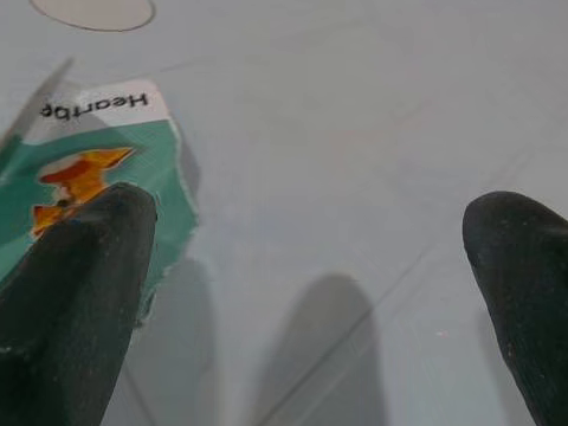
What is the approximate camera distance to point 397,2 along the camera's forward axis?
1.114ft

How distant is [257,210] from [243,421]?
66 mm

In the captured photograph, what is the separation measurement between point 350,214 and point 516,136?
5.21 inches

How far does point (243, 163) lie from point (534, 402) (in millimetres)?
115

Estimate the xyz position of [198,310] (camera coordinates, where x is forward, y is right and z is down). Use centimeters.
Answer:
(12.7, -2.3, 2.5)

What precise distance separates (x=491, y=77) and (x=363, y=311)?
21.7 centimetres

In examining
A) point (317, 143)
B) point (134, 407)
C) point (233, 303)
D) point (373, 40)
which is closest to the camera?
point (134, 407)

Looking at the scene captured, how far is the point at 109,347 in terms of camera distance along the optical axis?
78mm

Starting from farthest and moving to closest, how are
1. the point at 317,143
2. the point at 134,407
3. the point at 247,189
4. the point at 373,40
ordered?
the point at 373,40 → the point at 317,143 → the point at 247,189 → the point at 134,407

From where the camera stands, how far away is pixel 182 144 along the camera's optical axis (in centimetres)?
16.6

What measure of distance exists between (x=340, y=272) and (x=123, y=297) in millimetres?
82

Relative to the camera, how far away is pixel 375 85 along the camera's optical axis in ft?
0.79

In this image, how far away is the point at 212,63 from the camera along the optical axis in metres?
0.21

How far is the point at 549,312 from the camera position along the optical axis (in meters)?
0.07

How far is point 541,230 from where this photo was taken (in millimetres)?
81

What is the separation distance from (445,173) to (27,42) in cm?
17.7

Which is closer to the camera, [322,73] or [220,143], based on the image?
[220,143]

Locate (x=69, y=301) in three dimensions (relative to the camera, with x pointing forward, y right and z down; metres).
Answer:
(0.062, -0.028, 0.011)

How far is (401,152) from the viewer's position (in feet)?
0.68

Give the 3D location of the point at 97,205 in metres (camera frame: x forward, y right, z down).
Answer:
(0.082, -0.032, -0.001)

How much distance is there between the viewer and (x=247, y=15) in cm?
25.1

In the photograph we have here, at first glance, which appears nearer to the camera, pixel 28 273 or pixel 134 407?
pixel 28 273

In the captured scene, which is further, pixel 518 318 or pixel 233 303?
pixel 233 303
